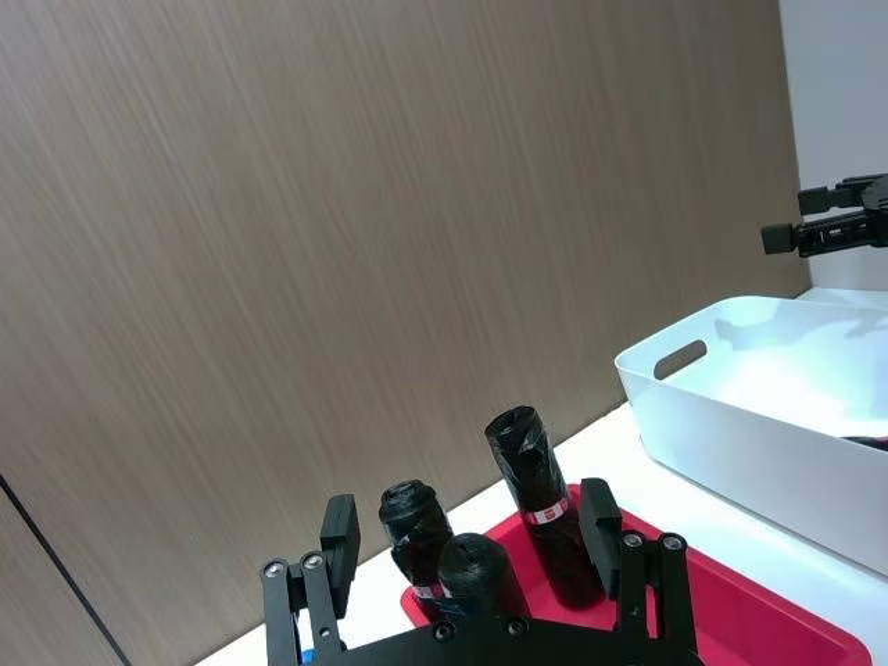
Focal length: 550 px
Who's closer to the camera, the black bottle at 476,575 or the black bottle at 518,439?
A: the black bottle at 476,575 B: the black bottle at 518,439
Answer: A
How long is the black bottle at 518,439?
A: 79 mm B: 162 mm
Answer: B
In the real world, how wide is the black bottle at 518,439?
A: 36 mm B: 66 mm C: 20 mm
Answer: A
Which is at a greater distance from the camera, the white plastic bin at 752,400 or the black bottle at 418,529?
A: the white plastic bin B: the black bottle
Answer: A
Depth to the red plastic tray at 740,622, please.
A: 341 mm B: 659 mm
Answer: A
